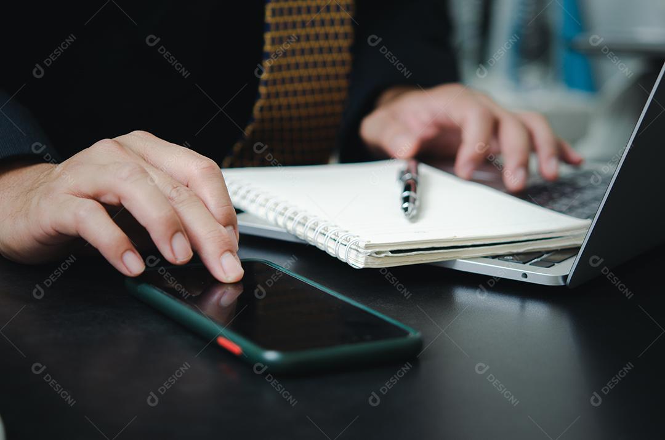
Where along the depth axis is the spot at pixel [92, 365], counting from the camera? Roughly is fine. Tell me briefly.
That's 45 cm.
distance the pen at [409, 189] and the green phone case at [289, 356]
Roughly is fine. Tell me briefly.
approx 23 cm
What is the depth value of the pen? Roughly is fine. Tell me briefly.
Depth: 65 cm.
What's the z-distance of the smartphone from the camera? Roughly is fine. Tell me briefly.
The depth is 48 cm.
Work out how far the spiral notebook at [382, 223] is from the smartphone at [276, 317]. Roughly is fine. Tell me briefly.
That's roughly 14 cm.
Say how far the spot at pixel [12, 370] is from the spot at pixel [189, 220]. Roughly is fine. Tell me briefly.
13 cm or so.
